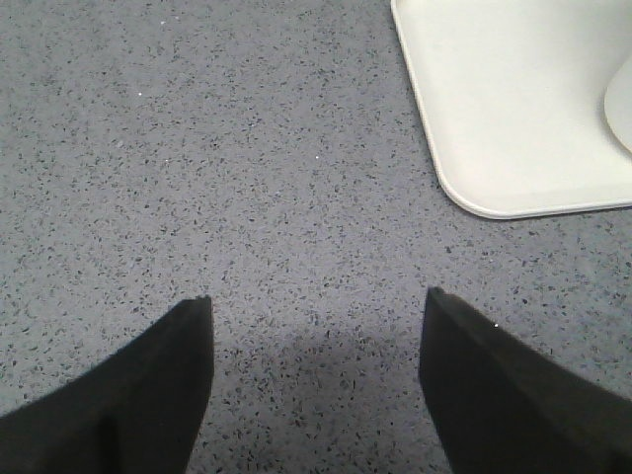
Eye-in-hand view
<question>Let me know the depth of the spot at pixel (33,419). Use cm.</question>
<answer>6.4 cm</answer>
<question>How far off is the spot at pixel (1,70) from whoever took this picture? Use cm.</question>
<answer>34.6 cm</answer>
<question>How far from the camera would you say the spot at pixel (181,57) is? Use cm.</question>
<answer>35.2 cm</answer>
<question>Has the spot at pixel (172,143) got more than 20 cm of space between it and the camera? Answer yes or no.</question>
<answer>yes</answer>
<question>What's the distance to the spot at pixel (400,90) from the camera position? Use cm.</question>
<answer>33.8 cm</answer>
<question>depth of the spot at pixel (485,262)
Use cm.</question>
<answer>27.5 cm</answer>
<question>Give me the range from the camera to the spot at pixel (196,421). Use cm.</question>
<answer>10.3 cm</answer>
